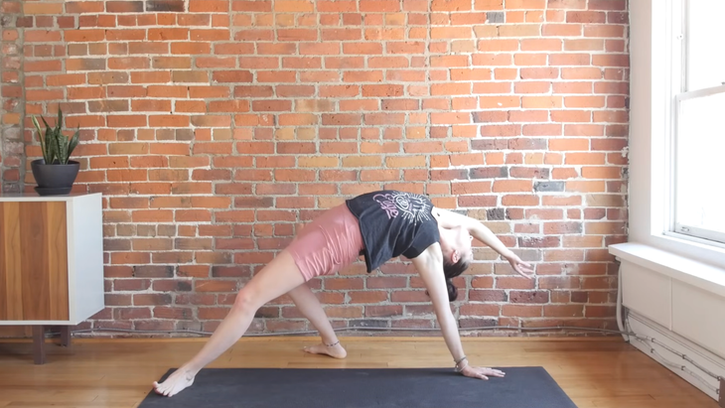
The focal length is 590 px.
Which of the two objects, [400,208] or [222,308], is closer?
[400,208]

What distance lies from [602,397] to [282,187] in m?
2.20

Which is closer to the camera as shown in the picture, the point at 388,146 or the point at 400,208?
the point at 400,208

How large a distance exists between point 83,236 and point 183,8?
5.08ft

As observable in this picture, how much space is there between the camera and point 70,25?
3.75 m

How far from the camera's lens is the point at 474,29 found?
3.74 metres

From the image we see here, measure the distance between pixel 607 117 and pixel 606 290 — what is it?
3.67ft

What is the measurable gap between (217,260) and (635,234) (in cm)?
269

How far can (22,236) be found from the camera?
336 cm

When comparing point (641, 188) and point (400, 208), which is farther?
point (641, 188)

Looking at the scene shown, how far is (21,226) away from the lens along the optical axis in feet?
11.0

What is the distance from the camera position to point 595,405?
277 cm

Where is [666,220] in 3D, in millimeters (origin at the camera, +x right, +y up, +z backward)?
(1833, -102, -3547)

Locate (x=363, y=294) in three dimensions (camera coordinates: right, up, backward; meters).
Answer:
(0.01, -0.59, -3.84)

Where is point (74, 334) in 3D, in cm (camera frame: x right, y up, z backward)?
(-188, -85, -384)

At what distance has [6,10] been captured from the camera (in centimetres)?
375

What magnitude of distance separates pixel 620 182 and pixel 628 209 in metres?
0.19

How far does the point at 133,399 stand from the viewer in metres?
2.86

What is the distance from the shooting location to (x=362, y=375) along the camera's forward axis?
316 cm

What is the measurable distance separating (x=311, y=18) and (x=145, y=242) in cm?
180

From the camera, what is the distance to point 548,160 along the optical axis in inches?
149
